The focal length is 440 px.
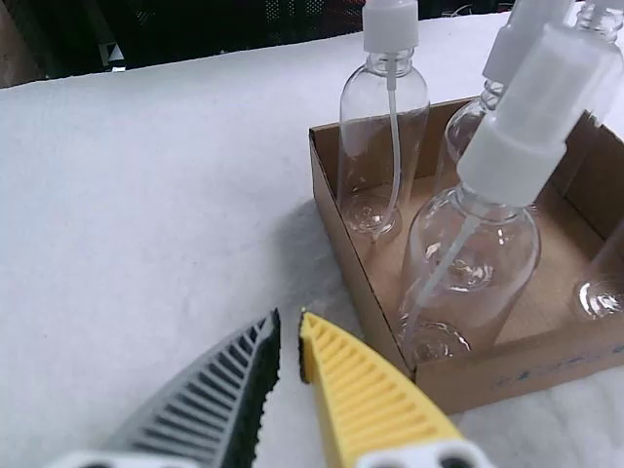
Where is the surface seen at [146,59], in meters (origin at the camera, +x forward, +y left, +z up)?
(0.647, 0.243, 0.257)

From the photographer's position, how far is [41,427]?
210mm

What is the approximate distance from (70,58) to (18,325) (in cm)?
176.6

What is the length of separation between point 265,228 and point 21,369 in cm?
15.4

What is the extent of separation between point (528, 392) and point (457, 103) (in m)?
0.166

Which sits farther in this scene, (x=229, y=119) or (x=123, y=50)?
(x=123, y=50)

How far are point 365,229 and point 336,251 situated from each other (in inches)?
1.18

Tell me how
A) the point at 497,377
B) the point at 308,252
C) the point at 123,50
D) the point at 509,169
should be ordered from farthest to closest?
the point at 123,50
the point at 308,252
the point at 497,377
the point at 509,169

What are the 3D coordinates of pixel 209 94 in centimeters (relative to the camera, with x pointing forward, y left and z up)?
(40.0, 9.4, 12.8)

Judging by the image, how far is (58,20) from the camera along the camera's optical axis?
1.580 meters

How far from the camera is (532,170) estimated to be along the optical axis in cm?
12.0

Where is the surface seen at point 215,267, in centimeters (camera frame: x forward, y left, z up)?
(26.9, 5.9, -2.0)

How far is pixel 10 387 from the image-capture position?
224 mm

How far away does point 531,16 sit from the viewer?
5.90 inches

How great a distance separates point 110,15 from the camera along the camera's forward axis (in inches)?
23.77

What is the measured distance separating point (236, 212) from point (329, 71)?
0.195 meters

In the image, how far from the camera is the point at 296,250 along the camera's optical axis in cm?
27.6

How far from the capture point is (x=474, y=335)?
195mm

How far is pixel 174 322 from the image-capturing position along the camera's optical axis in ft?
0.805

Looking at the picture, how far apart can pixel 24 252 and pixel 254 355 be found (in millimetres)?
246

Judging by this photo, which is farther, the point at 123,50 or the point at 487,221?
the point at 123,50

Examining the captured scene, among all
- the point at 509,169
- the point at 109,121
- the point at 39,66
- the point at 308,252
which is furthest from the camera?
the point at 39,66

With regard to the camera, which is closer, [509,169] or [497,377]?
[509,169]
